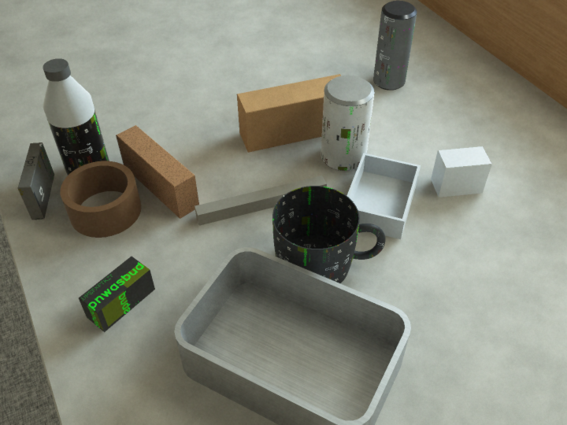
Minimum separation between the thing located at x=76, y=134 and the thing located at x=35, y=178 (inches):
0.8
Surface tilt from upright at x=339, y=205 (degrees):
1
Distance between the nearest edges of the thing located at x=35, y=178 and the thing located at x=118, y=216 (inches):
1.3
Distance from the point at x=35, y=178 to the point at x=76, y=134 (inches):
3.1
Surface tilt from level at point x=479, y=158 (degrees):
0
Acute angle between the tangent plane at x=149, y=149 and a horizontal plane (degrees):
0
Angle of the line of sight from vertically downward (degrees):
43
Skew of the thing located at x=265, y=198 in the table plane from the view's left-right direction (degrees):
19
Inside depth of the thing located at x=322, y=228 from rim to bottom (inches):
3.3
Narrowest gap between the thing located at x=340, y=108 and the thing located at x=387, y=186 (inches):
0.2
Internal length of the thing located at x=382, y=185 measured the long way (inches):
4.0
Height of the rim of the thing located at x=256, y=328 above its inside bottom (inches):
2.3
